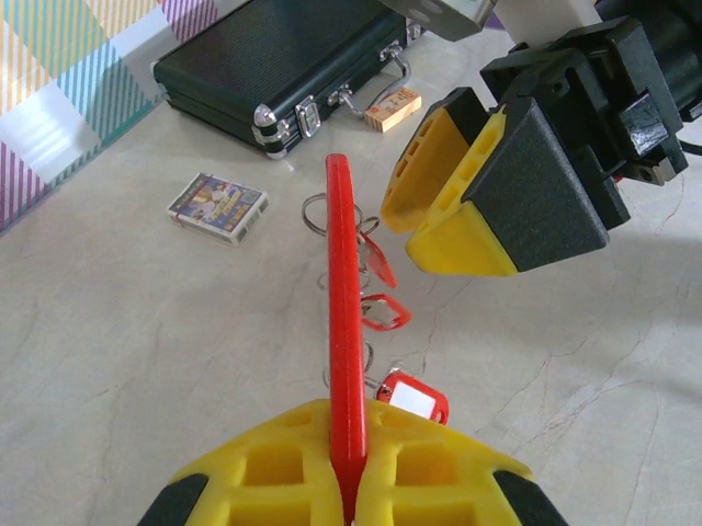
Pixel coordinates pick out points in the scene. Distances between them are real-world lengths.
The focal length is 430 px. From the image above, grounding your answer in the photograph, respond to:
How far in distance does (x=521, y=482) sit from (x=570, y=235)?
0.112 metres

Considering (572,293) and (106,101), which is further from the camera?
(106,101)

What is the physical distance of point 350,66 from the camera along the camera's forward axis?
46.9 centimetres

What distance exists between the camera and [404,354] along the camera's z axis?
322 millimetres

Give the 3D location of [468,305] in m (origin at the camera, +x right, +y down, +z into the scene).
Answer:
(0.097, 0.032, 0.337)

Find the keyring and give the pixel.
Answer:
[384,313]

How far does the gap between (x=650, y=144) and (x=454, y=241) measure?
0.073 m

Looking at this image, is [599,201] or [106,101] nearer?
[599,201]

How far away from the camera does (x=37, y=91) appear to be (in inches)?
19.12

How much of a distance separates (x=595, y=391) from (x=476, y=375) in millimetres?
77

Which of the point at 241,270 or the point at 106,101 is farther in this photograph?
the point at 106,101

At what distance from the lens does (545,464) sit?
0.267 meters

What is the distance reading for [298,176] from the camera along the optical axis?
448 millimetres

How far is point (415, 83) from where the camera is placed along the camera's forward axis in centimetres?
50.7

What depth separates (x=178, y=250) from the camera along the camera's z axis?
41.7 centimetres

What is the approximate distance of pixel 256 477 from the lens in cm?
7.0

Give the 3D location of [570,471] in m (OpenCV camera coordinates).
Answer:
(0.139, 0.128, 0.262)

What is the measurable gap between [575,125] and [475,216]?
0.156 feet
